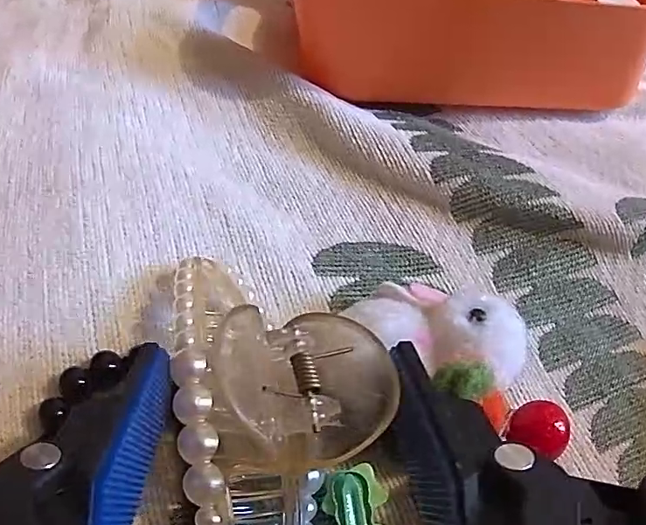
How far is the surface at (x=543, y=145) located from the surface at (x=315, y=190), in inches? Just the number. 4.5
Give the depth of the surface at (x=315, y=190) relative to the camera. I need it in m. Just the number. 0.204
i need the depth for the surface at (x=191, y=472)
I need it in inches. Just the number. 4.1
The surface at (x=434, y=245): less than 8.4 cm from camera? no
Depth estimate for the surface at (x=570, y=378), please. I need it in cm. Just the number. 16.2
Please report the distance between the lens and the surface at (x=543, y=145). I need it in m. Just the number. 0.234
